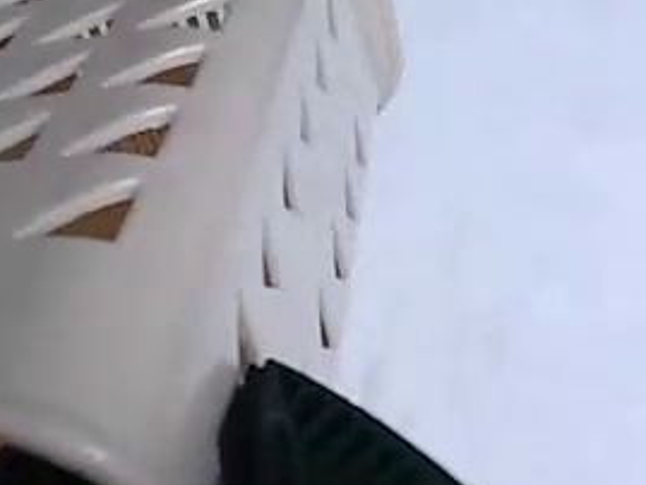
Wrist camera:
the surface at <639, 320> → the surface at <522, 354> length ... 3.4 cm
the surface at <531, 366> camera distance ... 29.1 cm
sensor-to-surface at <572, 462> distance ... 28.4 cm
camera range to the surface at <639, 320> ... 29.8 cm
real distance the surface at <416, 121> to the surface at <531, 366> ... 7.4 cm
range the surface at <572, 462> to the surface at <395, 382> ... 4.9 cm
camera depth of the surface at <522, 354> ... 29.1 cm
